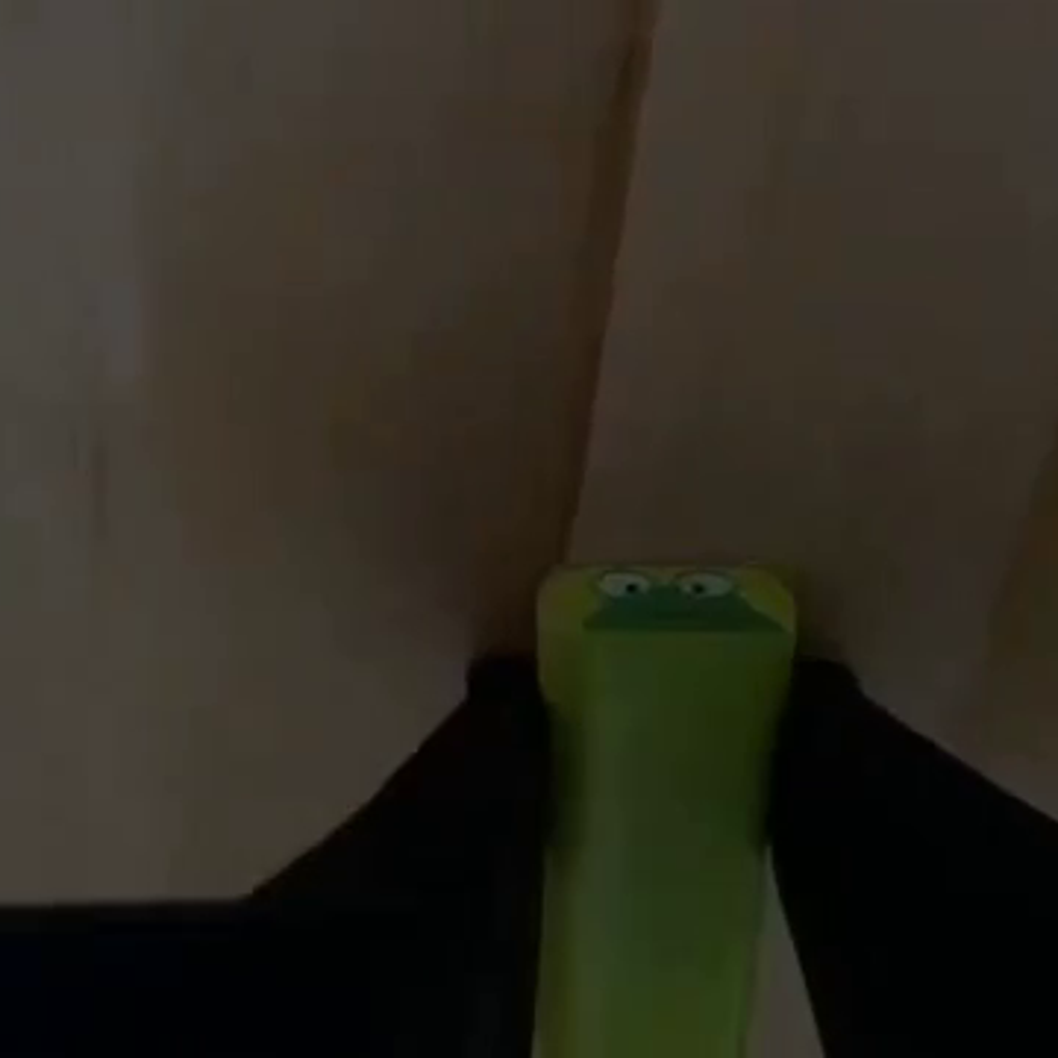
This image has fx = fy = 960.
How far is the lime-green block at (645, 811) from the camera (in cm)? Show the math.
Real size ≈ 2.1 cm
Endpoints: (557, 810), (765, 813)
Size in the image = √((765 - 557)² + (813 - 810)²) = 208 px
Depth = focal length × real size / size in the image = 960 × 2.1 / 208 = 9.7 cm
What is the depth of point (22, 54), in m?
0.087
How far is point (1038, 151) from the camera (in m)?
0.085
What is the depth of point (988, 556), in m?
0.097
